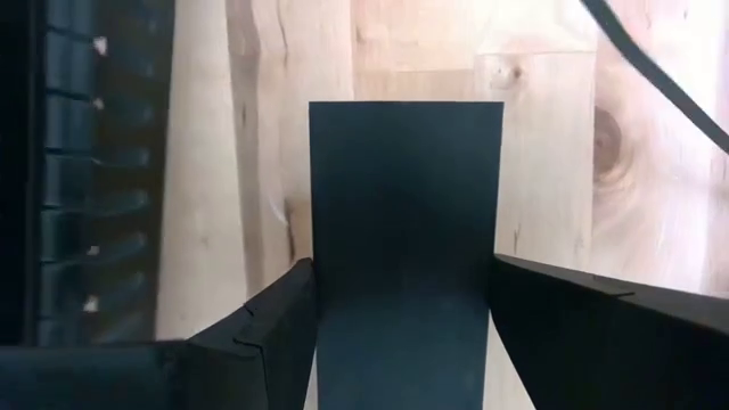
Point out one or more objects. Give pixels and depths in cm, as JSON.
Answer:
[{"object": "flat black bar", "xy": [404, 228], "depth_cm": 9.8}]

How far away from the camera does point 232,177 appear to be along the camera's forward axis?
138 millimetres

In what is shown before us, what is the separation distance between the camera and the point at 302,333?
0.085 m

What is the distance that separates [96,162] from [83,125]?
0.010 meters

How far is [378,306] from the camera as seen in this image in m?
0.108

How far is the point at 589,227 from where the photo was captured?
0.142m

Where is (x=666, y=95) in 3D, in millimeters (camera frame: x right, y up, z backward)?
(110, 42, -137)

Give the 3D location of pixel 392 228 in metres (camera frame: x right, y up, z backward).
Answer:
(0.006, -0.005, -0.098)

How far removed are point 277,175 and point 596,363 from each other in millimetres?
110

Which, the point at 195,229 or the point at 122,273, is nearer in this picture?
the point at 122,273

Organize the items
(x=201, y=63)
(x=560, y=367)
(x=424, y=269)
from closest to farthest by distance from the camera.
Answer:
(x=560, y=367)
(x=424, y=269)
(x=201, y=63)

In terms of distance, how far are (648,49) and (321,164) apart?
0.131 meters

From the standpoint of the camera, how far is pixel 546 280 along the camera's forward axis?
81mm

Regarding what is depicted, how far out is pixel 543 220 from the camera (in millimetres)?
141

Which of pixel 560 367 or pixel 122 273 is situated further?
pixel 122 273

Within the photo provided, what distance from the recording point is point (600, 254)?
0.468 ft

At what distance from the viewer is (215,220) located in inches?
5.48

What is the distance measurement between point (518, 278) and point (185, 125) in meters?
0.122
